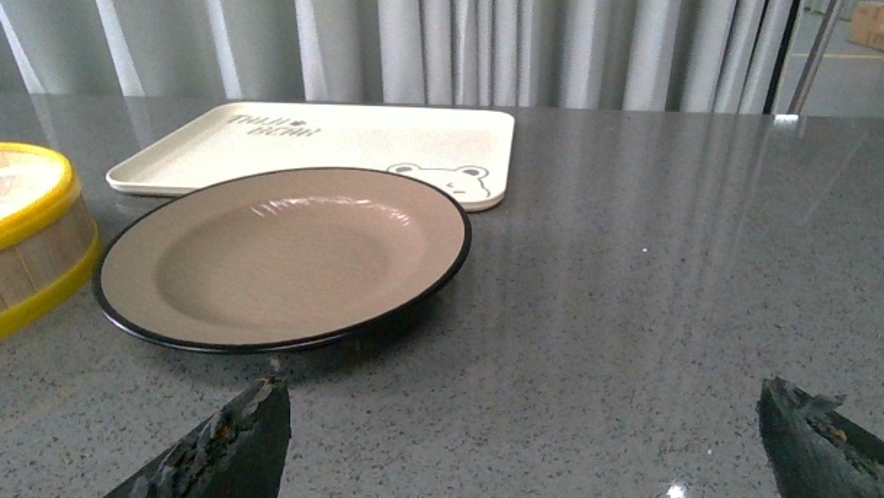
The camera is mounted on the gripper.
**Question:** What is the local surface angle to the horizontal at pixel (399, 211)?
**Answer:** Around 37 degrees.

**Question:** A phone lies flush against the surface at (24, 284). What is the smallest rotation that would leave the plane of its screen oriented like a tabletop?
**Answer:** Around 90 degrees.

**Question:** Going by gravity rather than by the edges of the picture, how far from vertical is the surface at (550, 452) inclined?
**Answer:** Around 90 degrees.

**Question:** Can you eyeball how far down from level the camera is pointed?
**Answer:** Around 29 degrees.

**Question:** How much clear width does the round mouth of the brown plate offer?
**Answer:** Around 0.204 m.

